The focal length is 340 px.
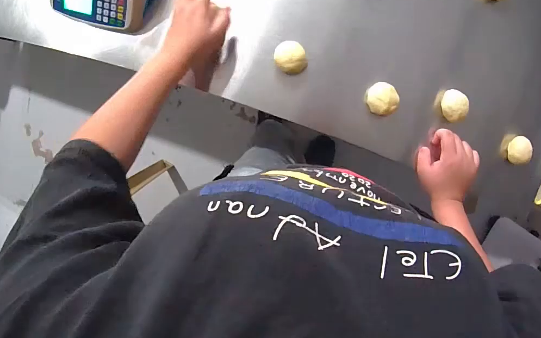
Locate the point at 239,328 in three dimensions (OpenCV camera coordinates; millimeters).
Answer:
(-15, 76, 146)

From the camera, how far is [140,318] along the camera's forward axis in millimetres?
134

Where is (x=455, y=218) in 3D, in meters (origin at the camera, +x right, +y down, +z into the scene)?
(0.274, 0.072, 0.437)

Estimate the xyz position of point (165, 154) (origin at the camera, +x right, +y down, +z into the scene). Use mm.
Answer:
(-440, -65, 1363)

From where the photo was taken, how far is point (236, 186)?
205 mm

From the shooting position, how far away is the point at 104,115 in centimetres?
35.2

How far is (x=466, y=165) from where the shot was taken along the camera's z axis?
0.427 m

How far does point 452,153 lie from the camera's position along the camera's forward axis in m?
0.428

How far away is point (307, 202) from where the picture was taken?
208 millimetres

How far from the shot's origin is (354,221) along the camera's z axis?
0.213m

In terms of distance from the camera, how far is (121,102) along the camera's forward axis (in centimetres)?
36.1

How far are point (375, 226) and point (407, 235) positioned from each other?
23mm

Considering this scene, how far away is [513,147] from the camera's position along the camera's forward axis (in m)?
0.429
